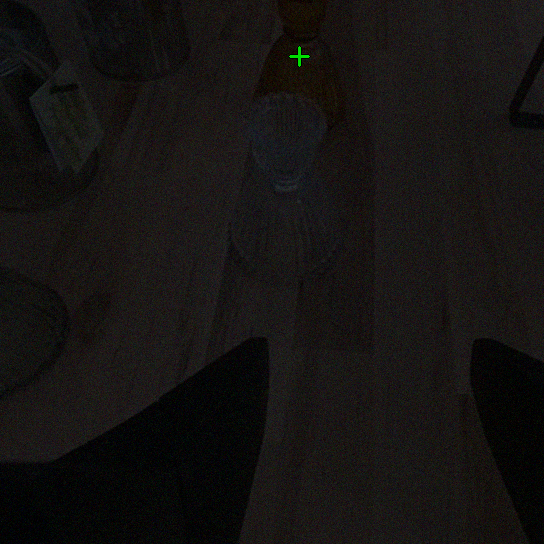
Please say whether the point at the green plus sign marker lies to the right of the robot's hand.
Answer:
no
